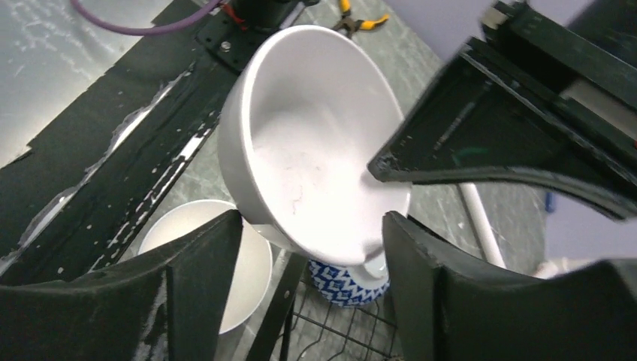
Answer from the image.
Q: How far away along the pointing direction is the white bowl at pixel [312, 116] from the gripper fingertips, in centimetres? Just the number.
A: 6.9
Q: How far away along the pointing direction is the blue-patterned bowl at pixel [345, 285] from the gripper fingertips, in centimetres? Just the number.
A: 6.0
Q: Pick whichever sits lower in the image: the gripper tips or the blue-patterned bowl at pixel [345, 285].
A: the blue-patterned bowl at pixel [345, 285]
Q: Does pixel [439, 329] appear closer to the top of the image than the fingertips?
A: no
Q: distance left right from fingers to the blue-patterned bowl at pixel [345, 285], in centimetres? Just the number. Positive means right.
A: 2.9
